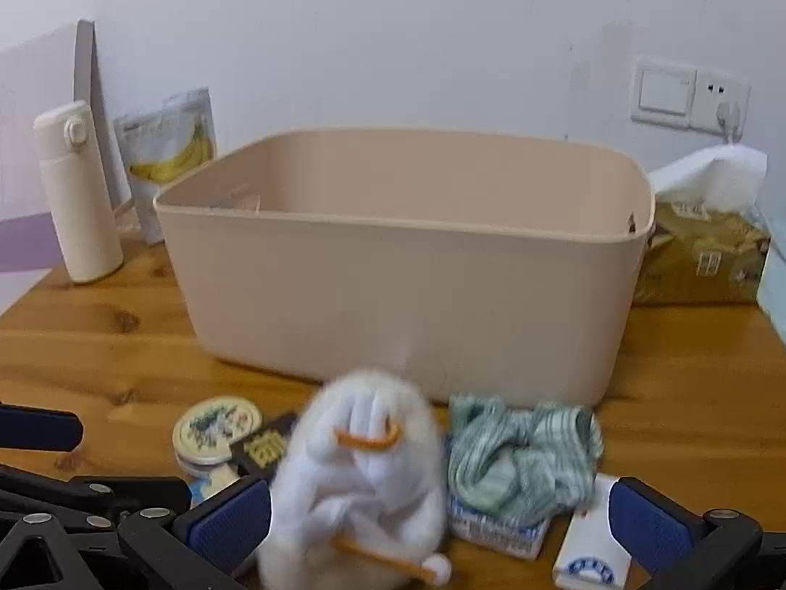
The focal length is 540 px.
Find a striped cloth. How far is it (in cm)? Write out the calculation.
Location: (522, 467)
Edge pixels: (448, 456), (595, 471)
Apparent size = √((595 − 448)² + (471 − 456)²) = 148 px
Physical size ≈ 6.2 cm
Distance = focal length × physical size / apparent size = 540 × 6.2 / 148 = 22.6 cm
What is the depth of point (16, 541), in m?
0.064
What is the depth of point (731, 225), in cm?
40.1
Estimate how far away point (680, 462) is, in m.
0.279
